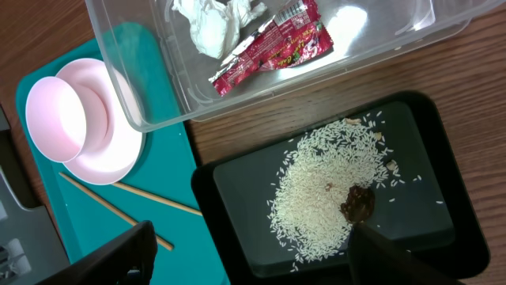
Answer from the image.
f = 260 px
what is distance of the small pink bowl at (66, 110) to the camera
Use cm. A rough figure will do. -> 40 centimetres
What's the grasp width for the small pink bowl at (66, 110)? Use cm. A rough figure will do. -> 12 centimetres
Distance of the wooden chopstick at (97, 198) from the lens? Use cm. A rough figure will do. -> 42 centimetres
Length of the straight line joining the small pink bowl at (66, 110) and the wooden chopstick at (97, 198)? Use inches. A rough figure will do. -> 6 inches
